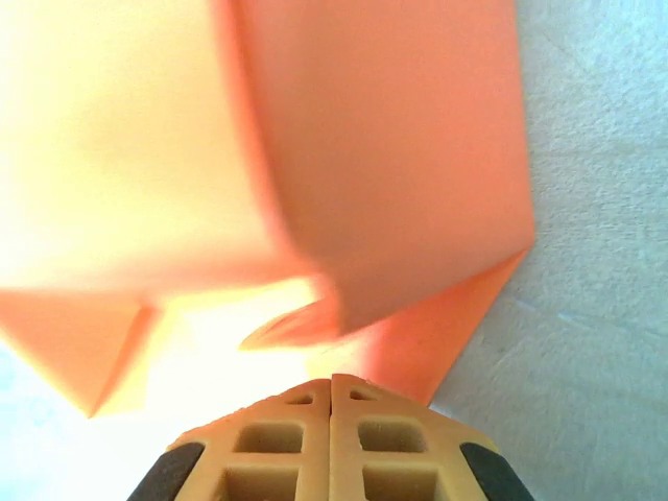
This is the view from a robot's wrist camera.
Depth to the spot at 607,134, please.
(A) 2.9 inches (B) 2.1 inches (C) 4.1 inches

(A)

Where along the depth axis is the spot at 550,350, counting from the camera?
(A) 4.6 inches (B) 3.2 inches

(B)

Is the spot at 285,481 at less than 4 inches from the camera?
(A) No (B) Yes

(B)

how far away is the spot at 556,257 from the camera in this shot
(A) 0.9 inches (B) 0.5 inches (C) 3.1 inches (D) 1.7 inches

(C)

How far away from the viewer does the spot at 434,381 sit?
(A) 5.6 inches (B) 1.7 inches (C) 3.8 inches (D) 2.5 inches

(C)

